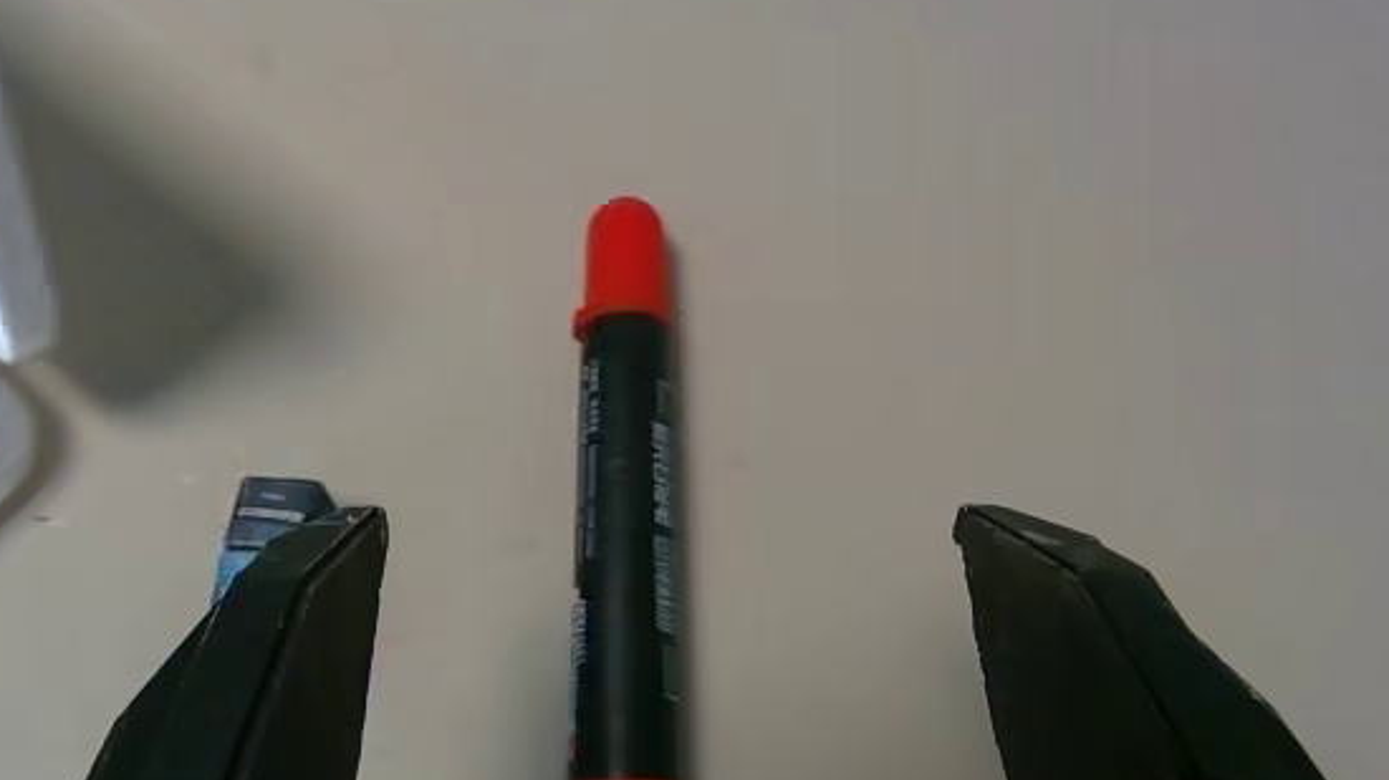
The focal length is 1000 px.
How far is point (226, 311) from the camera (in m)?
0.215
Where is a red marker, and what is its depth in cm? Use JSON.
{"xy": [627, 516], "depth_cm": 17.7}
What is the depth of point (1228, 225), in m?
0.219
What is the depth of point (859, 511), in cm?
19.1
